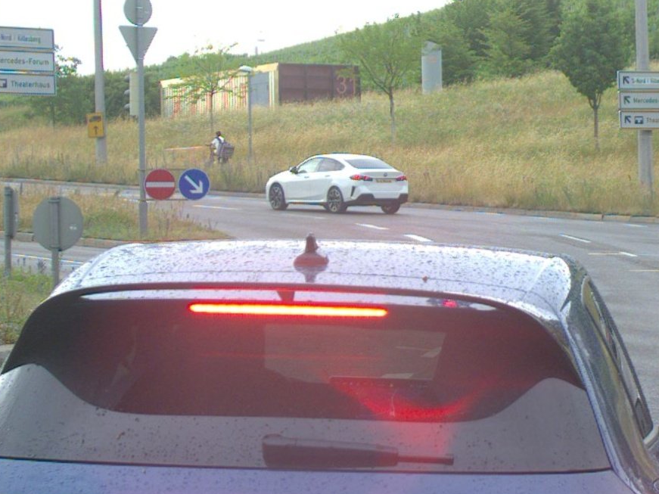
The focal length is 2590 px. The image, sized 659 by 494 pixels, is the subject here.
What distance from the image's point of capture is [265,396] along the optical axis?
19.2 feet

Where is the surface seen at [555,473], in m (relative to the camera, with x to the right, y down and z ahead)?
(0.43, 0.42, 4.86)

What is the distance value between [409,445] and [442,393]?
0.47 feet

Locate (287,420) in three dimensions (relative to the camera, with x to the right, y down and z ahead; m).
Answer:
(-0.08, 0.33, 5.00)

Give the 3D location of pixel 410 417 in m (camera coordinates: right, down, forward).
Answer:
(0.16, 0.33, 5.04)

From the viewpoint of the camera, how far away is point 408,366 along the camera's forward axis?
16.7 feet

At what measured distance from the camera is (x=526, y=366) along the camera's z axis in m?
5.01

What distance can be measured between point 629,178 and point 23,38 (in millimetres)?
19730

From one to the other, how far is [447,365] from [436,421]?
18cm

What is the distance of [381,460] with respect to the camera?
495 cm

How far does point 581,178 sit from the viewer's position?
72.7m

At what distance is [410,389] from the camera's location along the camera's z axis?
16.9 ft

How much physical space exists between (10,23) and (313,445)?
54.4 metres

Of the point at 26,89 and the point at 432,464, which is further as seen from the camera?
the point at 26,89

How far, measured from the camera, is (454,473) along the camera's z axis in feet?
16.0

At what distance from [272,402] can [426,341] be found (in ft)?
1.15

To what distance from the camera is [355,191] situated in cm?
6373

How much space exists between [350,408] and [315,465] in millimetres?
178

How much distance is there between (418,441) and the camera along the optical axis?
5780mm
